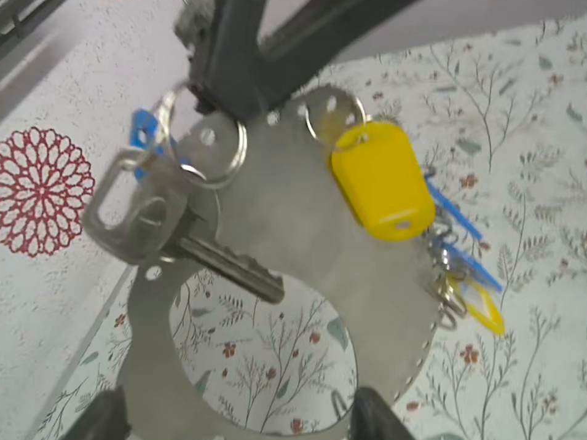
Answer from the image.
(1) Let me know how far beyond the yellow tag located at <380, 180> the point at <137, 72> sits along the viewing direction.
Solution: About 55.3 cm
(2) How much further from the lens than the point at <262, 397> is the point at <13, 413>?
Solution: About 9.8 cm
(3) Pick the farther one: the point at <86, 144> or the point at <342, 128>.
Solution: The point at <86, 144>
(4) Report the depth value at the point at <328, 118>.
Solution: About 10.9 cm
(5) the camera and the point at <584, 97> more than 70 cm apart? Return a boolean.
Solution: False
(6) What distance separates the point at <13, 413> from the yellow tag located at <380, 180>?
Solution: About 62.0 cm
